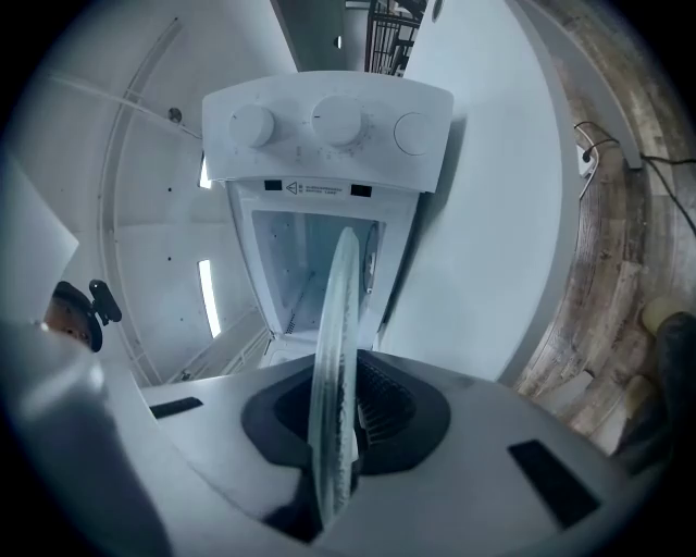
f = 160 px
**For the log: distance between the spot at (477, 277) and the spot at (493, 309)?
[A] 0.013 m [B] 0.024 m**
[B] 0.024 m

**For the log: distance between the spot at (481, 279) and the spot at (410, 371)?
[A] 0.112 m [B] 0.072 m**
[B] 0.072 m

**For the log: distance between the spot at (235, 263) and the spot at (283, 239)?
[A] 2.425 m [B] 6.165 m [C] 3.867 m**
[C] 3.867 m

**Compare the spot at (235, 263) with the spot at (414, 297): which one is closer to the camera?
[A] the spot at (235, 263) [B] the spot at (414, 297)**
[B] the spot at (414, 297)

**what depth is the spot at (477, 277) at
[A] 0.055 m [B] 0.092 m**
[B] 0.092 m

